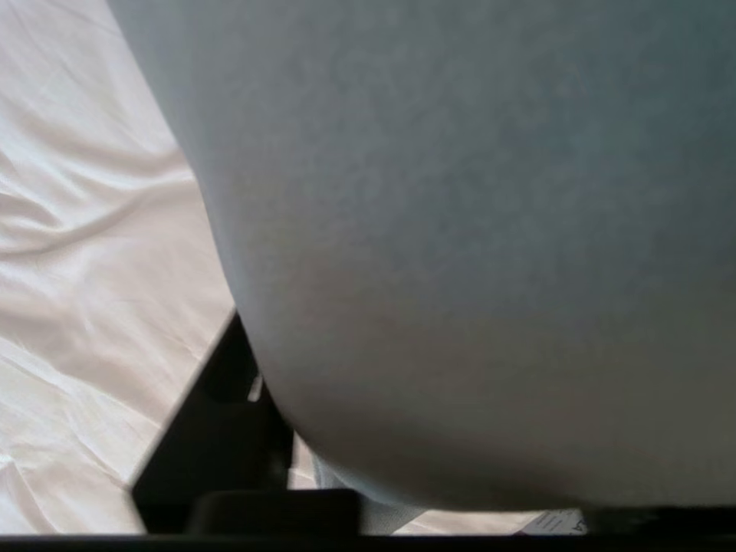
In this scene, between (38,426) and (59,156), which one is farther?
(38,426)

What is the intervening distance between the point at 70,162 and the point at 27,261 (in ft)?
0.266

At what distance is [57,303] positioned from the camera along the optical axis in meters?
0.323

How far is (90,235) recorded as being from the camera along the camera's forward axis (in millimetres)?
297

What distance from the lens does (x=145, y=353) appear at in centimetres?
31.8

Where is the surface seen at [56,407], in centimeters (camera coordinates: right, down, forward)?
(-22.5, 9.5, 35.9)

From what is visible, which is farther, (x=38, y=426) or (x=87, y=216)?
(x=38, y=426)

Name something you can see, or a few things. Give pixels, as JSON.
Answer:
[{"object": "penguin pillow", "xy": [540, 254]}]

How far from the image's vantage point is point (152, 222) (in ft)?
0.922

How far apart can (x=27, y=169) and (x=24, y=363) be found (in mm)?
145

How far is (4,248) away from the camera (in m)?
0.319

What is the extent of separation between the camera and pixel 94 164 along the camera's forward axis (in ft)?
0.913

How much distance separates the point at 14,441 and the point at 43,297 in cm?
14.6

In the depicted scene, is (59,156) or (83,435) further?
(83,435)

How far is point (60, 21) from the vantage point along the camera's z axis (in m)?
0.255

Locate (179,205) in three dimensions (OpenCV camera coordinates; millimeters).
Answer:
(-103, -39, 272)

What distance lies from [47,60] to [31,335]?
182mm

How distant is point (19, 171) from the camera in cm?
29.5
